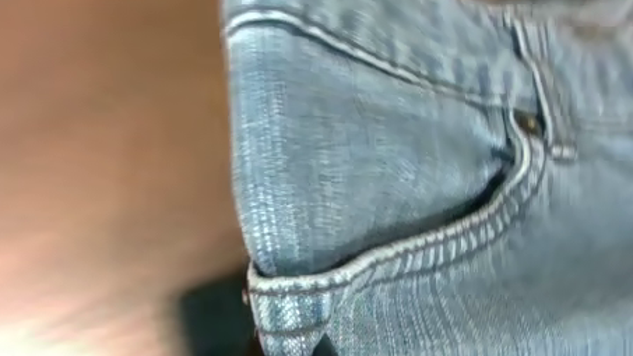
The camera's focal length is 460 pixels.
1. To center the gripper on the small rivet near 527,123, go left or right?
It's right for the small rivet near 527,123.
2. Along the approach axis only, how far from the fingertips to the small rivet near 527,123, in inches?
I'd say 8.0 inches.
